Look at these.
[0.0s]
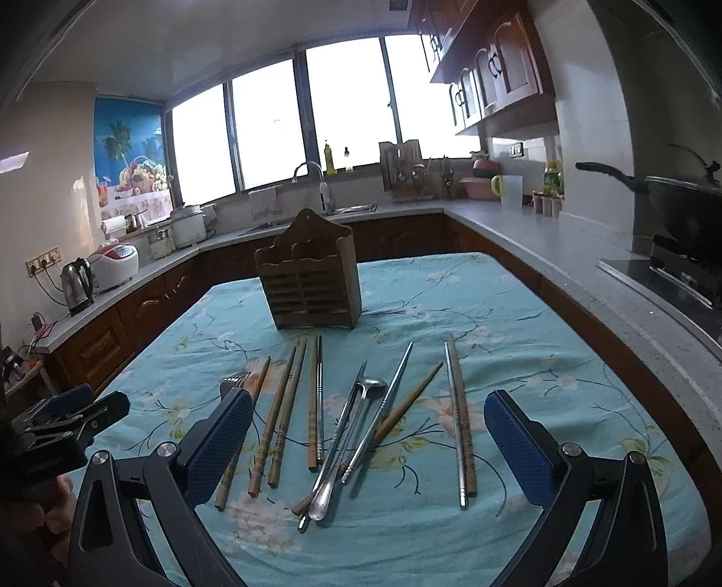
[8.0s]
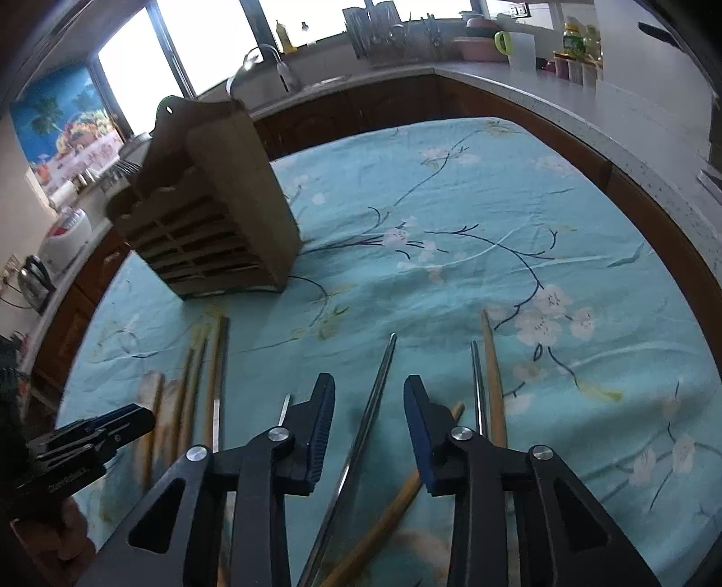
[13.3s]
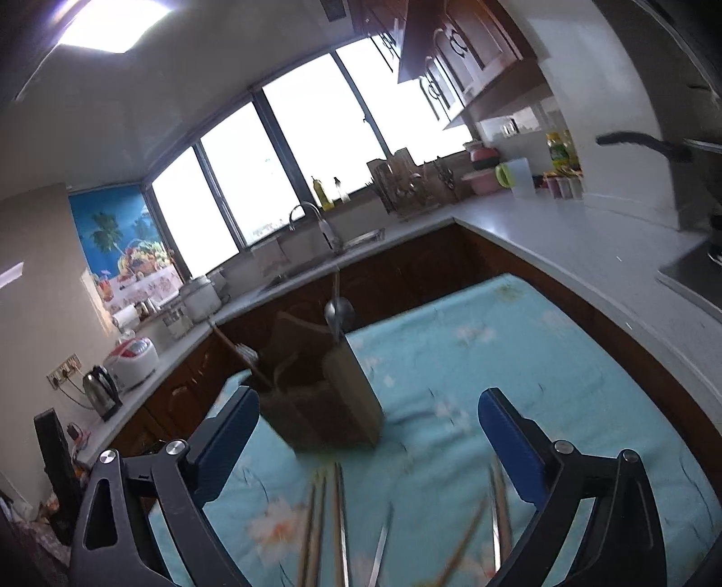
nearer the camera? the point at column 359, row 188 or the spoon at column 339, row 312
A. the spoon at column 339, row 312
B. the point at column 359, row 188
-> A
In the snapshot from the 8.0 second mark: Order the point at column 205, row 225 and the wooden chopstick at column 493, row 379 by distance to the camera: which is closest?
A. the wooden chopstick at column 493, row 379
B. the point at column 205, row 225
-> A
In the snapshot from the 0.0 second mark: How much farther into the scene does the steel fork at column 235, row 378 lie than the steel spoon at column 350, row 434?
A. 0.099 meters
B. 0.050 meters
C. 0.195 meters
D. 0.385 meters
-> A
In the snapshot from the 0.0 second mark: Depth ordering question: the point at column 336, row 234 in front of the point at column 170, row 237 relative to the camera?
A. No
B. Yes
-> B
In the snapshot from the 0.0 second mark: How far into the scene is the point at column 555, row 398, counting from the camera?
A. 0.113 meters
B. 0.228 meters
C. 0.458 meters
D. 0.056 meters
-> B
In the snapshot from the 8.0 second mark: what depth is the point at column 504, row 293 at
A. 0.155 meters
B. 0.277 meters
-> A
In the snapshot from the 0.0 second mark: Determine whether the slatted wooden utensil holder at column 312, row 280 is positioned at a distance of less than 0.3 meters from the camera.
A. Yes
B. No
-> B
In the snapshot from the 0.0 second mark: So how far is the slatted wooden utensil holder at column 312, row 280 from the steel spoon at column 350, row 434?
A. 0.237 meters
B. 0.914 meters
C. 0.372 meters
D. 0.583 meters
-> A
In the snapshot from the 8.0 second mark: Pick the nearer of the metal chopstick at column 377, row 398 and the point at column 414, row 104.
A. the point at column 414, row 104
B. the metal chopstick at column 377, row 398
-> B
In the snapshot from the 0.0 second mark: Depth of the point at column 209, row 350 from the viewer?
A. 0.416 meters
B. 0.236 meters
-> A
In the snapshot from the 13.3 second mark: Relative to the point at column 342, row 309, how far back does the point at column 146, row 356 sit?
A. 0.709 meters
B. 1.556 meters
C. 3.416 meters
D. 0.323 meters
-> A
